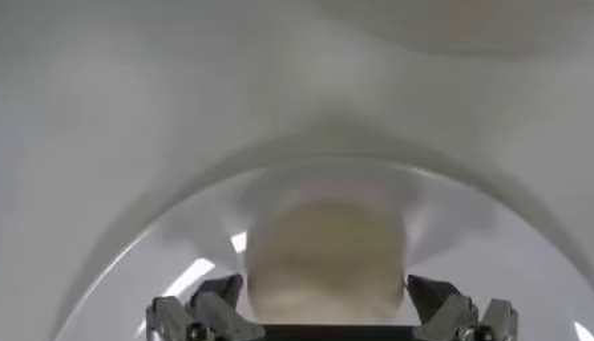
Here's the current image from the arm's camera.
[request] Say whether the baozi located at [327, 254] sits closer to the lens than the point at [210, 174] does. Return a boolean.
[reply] true
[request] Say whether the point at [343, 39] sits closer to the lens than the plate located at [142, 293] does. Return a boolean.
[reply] false
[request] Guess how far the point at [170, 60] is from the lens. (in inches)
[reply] 10.5 inches
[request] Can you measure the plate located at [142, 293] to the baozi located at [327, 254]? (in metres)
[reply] 0.098 metres
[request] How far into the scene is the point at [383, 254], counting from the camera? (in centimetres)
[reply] 22.1 centimetres
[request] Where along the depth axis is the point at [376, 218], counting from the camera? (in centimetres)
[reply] 23.1 centimetres
